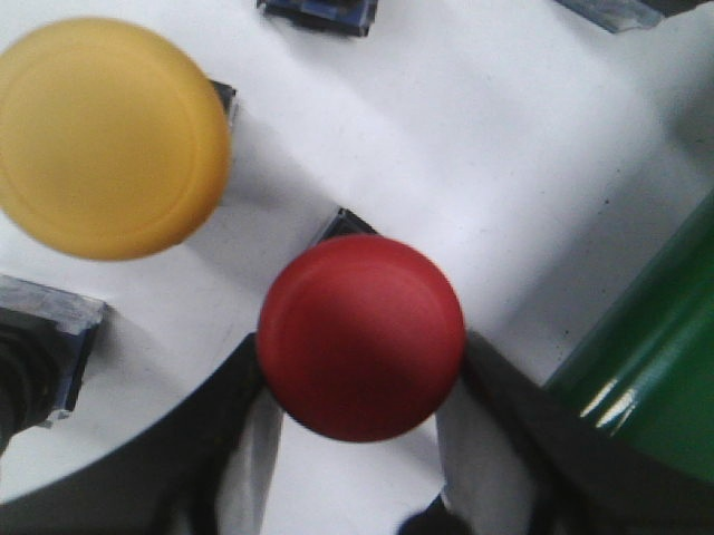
Cutting a strip off one side of this photo to lose the red button at (363, 333) but keep the round yellow button at (115, 139), which side should I cut, left or right?

right

If this image were projected onto a thin screen and watched from behind the screen, would the round yellow button at (115, 139) appear to the left or right of the red button at (363, 333)?

right

Sorting the red button at (363, 333) and the round yellow button at (115, 139) by pixel row counted from the top, largest first, which ends up first in the list: the red button at (363, 333) or the round yellow button at (115, 139)?

the red button

With y measured upward from the image's bottom edge, is the y of the red button at (363, 333) greater than the y of the round yellow button at (115, 139)?

no

